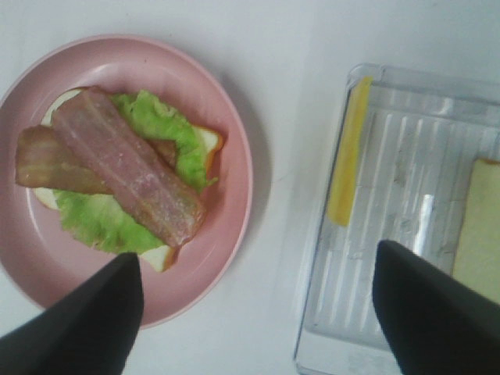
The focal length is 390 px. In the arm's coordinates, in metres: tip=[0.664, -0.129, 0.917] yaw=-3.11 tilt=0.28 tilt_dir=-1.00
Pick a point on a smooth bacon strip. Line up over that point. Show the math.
Smooth bacon strip: at (146, 187)
Spot straight below the gripper: (279, 186)
Gap right in the picture ≈ -0.090 m
Gap up in the picture ≈ 0.002 m
Picture right, in the arm's axes = (cos(yaw), sin(yaw)) = (cos(-3.11), sin(-3.11)) = (-1.000, -0.032)
Picture up, in the arm's axes = (-sin(yaw), cos(yaw)) = (0.032, -1.000)
Move = gap right · picture right + gap up · picture up = -0.090 · (-1.000, -0.032) + 0.002 · (0.032, -1.000) = (0.090, 0.001) m
Target = tip + move = (0.664, -0.129) + (0.090, 0.001) = (0.754, -0.128) m
Length of the move = √(0.090² + 0.001²) = 0.090 m
Already lined up (within 0.02 m)? 0.090 ≥ 0.02, so no
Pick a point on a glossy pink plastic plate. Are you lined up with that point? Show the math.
Glossy pink plastic plate: at (44, 261)
Spot straight below the gripper: (279, 186)
Gap right in the picture ≈ -0.180 m
Gap up in the picture ≈ -0.062 m
Picture right, in the arm's axes = (cos(yaw), sin(yaw)) = (cos(-3.11), sin(-3.11)) = (-1.000, -0.032)
Picture up, in the arm's axes = (-sin(yaw), cos(yaw)) = (0.032, -1.000)
Move = gap right · picture right + gap up · picture up = -0.180 · (-1.000, -0.032) + (-0.062) · (0.032, -1.000) = (0.178, 0.068) m
Target = tip + move = (0.664, -0.129) + (0.178, 0.068) = (0.842, -0.061) m
Length of the move = √(0.178² + 0.068²) = 0.191 m
Lined up (within 0.02 m)? 0.191 ≥ 0.02, so no
